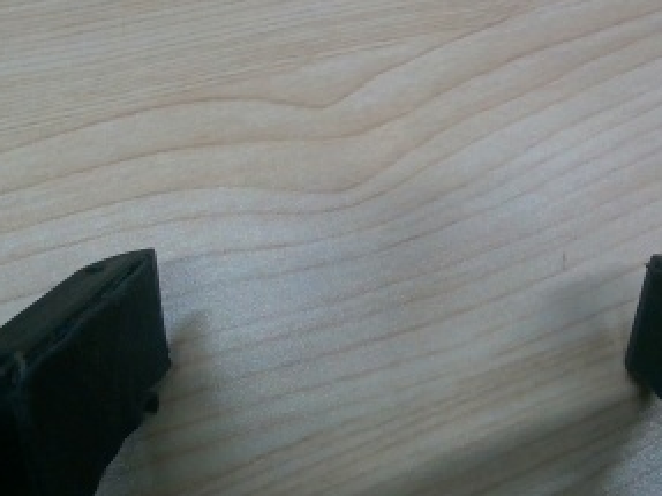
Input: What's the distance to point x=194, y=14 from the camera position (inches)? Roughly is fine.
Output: 6 in
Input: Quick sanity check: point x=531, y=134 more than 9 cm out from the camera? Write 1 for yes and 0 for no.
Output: 1
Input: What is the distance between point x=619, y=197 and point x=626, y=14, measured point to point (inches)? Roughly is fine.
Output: 3 in
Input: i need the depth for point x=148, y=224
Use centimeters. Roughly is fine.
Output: 13 cm
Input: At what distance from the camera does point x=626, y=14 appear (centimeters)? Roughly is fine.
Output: 16 cm
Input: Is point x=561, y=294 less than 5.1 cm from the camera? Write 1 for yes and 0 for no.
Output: 0
